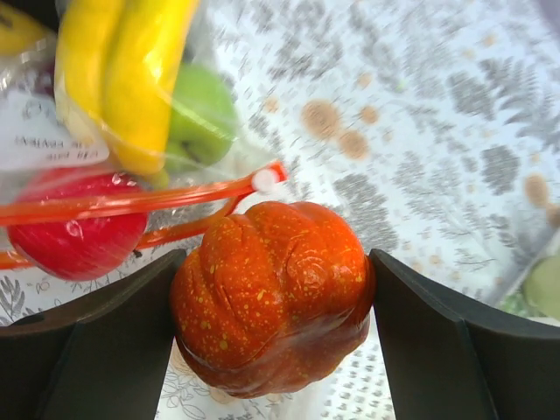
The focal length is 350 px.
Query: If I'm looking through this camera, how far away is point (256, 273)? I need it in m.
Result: Roughly 0.107 m.
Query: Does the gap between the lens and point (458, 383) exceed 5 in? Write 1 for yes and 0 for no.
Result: 0
